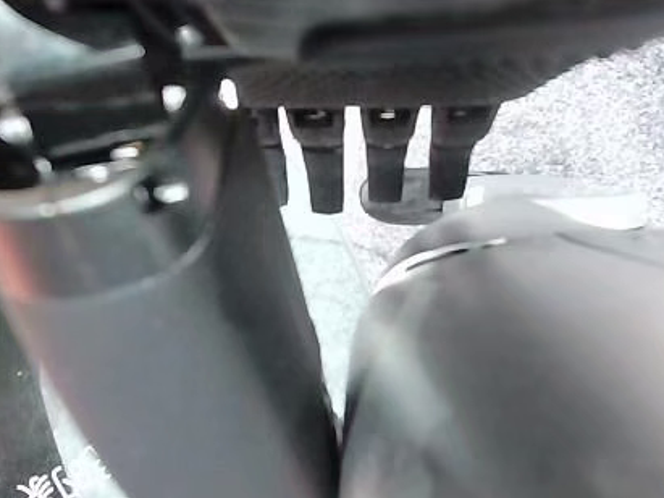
how far between the surface at x=433, y=88 and the surface at x=289, y=487 about 0.071 m
depth of the surface at x=535, y=283 relative to the surface at x=289, y=487, how much more about 0.037 m
Give me the range from the camera to the surface at x=197, y=421. about 0.070 m
